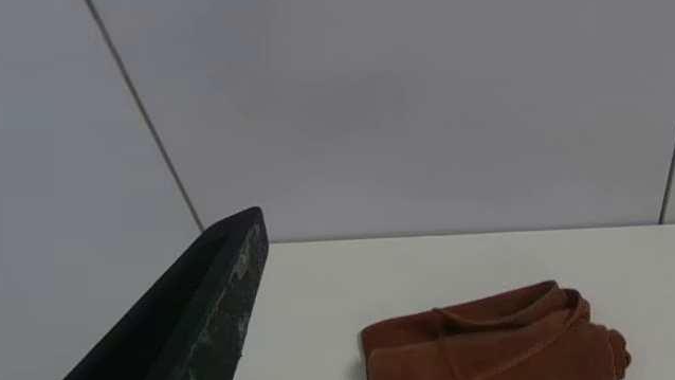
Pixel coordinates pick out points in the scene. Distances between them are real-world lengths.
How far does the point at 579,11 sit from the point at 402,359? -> 10.2 inches
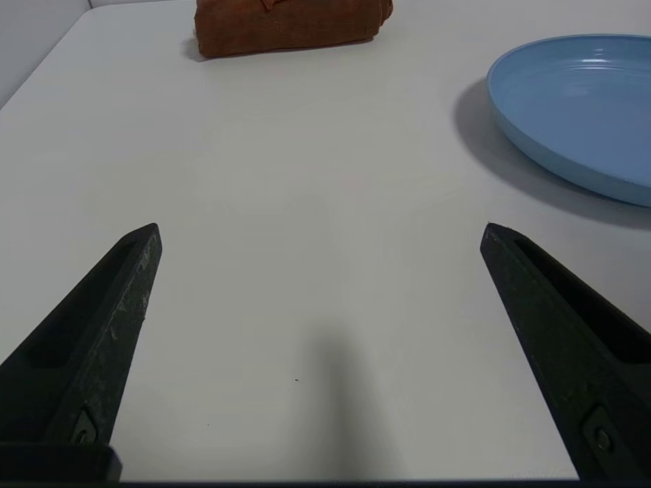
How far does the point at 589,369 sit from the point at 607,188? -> 7.9 inches
